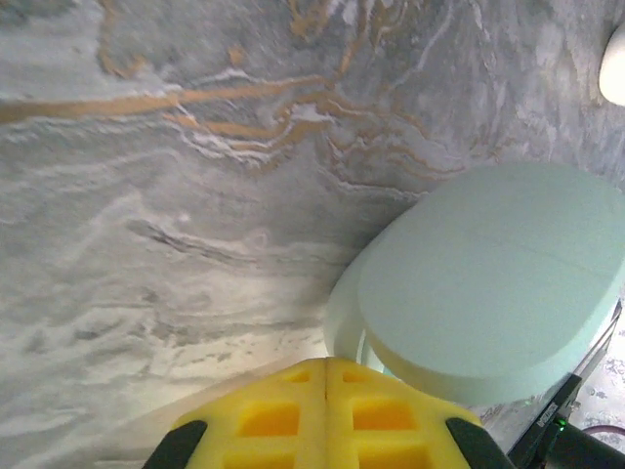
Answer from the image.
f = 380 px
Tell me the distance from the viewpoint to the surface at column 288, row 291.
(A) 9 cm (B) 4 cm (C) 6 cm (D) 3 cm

A

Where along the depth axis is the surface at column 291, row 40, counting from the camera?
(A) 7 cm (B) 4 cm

A

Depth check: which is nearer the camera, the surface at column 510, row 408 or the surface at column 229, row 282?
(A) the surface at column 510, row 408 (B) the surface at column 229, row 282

B

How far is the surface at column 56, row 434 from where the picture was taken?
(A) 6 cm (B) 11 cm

A

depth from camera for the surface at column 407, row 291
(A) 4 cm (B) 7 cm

B

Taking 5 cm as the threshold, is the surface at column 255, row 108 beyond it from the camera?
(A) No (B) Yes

B

